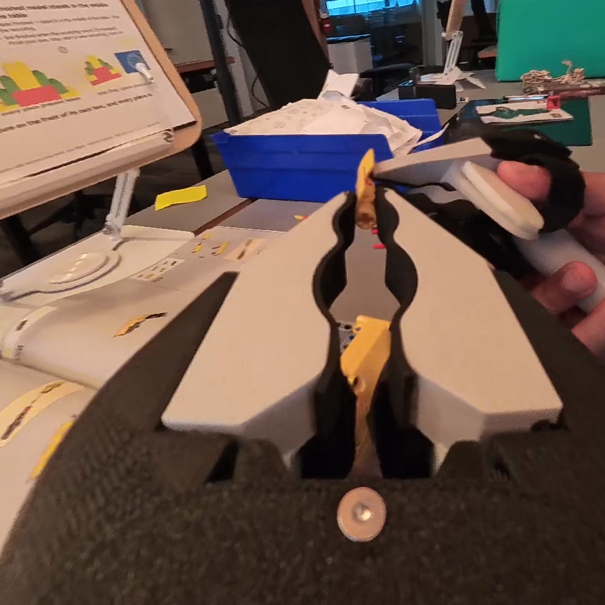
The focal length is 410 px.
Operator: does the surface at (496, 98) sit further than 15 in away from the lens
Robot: Yes
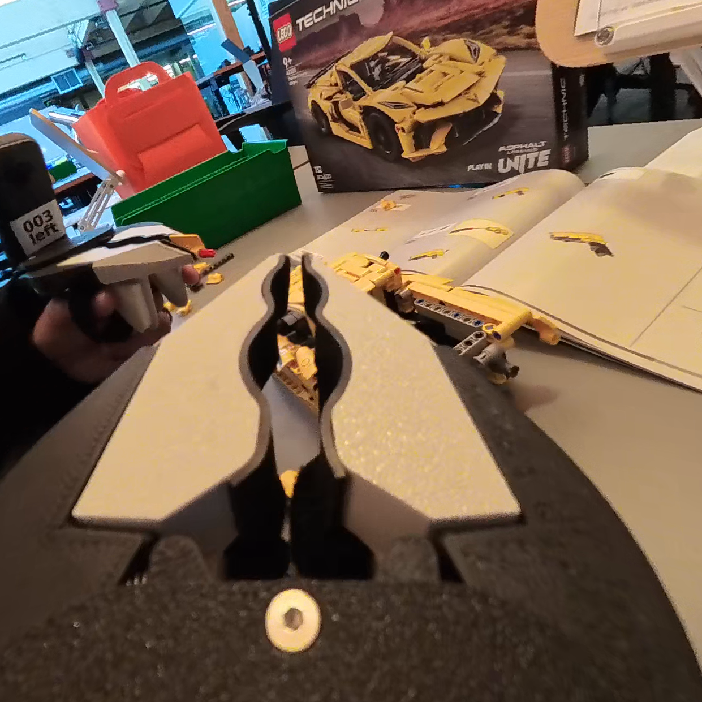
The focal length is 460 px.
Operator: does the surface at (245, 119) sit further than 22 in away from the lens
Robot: Yes
